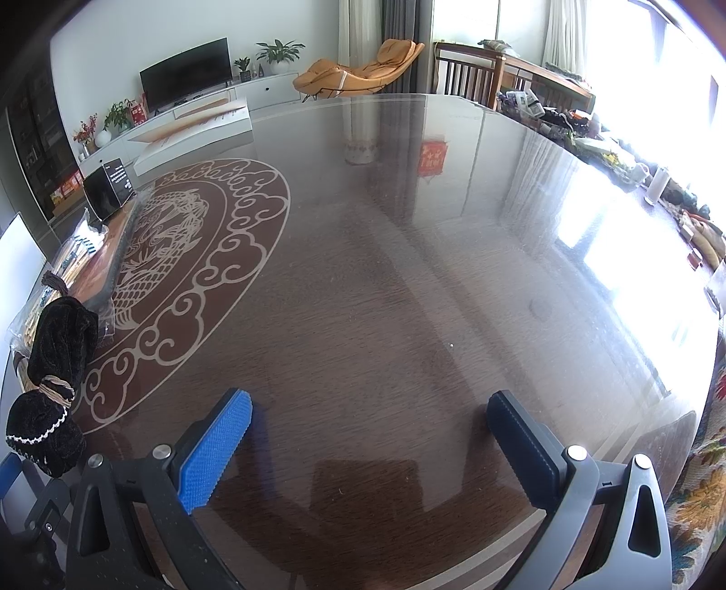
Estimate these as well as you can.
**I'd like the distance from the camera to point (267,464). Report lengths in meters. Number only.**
0.098

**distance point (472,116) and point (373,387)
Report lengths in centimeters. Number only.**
50.5

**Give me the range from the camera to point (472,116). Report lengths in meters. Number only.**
0.387

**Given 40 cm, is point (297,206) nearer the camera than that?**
yes

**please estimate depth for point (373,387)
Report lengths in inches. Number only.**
4.7

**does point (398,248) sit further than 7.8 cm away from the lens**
yes

